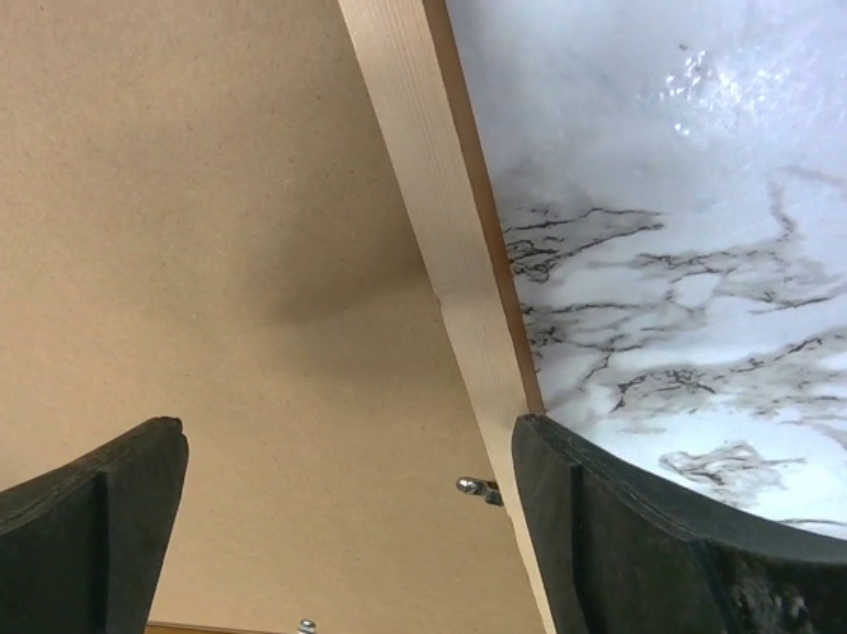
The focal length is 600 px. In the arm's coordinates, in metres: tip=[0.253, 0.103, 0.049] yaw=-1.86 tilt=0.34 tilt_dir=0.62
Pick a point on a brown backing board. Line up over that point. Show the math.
Brown backing board: pixel (148, 219)
Going straight down, the gripper lands at: (380, 354)
Offset right in the image: about -0.069 m
Offset up in the image: about 0.034 m
Image right, in the arm's axes = (cos(yaw), sin(yaw)) = (cos(-1.86), sin(-1.86)) = (-0.285, -0.958)
Image up, in the arm's axes = (-sin(yaw), cos(yaw)) = (0.958, -0.285)
Move = offset right * image right + offset up * image up = -0.069 * (-0.285, -0.958) + 0.034 * (0.958, -0.285) = (0.052, 0.056) m
New position = tip + move = (0.253, 0.103) + (0.052, 0.056) = (0.305, 0.159) m
Length of the move = sqrt(0.052^2 + 0.056^2) = 0.076 m
Lined up to begin with (within 0.02 m)? 0.076 >= 0.02, so no
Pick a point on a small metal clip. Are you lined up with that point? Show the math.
Small metal clip: pixel (305, 628)
Going straight down, the gripper lands at: (380, 354)
Offset right in the image: about -0.038 m
Offset up in the image: about -0.178 m
Image right, in the arm's axes = (cos(yaw), sin(yaw)) = (cos(-1.86), sin(-1.86)) = (-0.285, -0.958)
Image up, in the arm's axes = (-sin(yaw), cos(yaw)) = (0.958, -0.285)
Move = offset right * image right + offset up * image up = -0.038 * (-0.285, -0.958) + (-0.178) * (0.958, -0.285) = (-0.160, 0.087) m
New position = tip + move = (0.253, 0.103) + (-0.160, 0.087) = (0.093, 0.190) m
Length of the move = sqrt((-0.160)^2 + 0.087^2) = 0.182 m
Lined up (within 0.02 m)? 0.182 >= 0.02, so no
